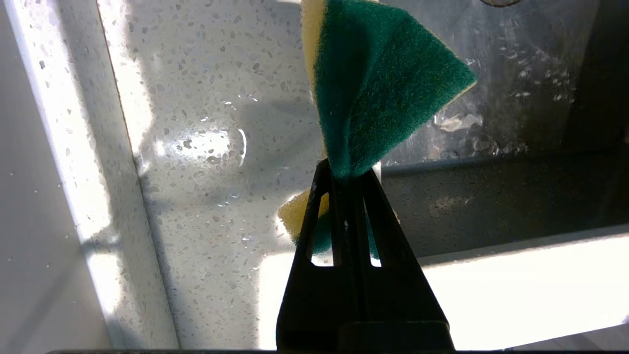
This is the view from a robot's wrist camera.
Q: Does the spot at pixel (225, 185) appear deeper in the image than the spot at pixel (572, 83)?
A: no
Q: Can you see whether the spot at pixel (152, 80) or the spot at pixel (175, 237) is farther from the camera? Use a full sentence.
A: Of the spot at pixel (152, 80) and the spot at pixel (175, 237), the one with the larger depth is the spot at pixel (175, 237).
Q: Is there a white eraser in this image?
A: no
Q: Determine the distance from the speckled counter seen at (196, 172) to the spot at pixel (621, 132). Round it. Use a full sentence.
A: The spot at pixel (621, 132) lies at a distance from the speckled counter seen at (196, 172) of about 25 in.
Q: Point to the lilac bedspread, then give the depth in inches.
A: I can't tell, because I don't see any lilac bedspread.
